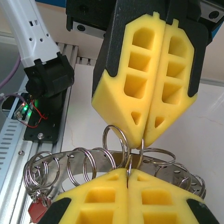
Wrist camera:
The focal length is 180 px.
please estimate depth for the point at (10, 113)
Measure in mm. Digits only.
446
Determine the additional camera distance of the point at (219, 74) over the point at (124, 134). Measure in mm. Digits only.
713
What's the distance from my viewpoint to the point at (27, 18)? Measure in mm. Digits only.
328
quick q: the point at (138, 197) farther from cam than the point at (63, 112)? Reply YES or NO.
NO
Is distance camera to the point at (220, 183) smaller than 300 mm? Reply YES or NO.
NO
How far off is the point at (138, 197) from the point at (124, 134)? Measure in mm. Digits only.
34
